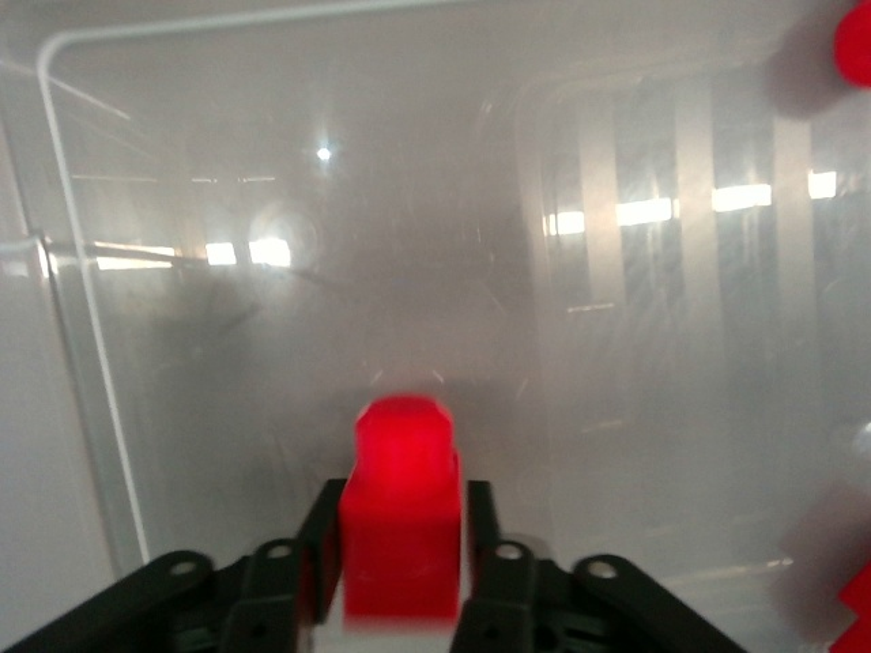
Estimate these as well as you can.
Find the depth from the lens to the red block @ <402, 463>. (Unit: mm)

Close to 137 mm.

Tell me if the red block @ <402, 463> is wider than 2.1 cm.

yes

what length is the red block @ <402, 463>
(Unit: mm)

58 mm or so.

